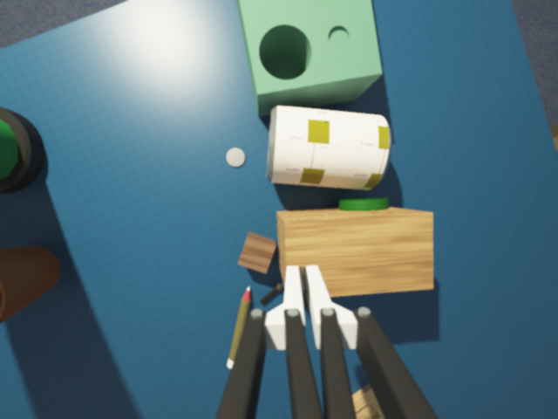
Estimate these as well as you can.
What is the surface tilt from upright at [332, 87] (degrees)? 0°
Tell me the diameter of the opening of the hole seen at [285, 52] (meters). 0.046 m
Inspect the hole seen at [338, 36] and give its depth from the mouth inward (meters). 0.003 m
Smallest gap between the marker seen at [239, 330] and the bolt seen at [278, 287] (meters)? 0.010 m
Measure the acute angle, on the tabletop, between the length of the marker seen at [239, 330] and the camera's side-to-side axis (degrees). 78°
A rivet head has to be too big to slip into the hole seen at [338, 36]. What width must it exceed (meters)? 0.019 m
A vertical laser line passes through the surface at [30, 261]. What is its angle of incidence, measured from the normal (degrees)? 81°
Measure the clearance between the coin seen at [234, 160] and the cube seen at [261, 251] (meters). 0.075 m
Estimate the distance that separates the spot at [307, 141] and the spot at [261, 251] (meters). 0.120 m
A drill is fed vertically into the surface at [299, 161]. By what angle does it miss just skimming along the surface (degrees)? 62°
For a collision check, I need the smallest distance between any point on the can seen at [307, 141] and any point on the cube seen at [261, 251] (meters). 0.060 m
